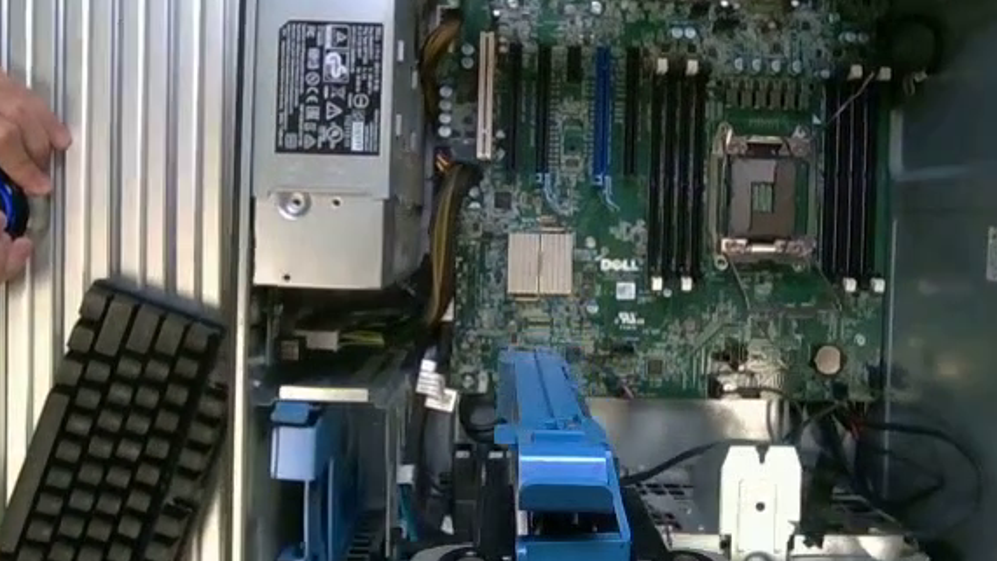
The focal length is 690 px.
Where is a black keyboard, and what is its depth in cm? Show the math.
Location: (114, 479)
Opposite edges: (25, 461), (193, 524)
Span in pixels = √((193 − 25)² + (524 − 461)²) = 179 px
True span ≈ 12.1 cm
Distance = focal length × true span / span in pixels = 690 × 12.1 / 179 = 46.6 cm
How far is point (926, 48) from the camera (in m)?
0.448
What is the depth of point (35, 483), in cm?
46.5
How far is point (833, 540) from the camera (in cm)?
41.1
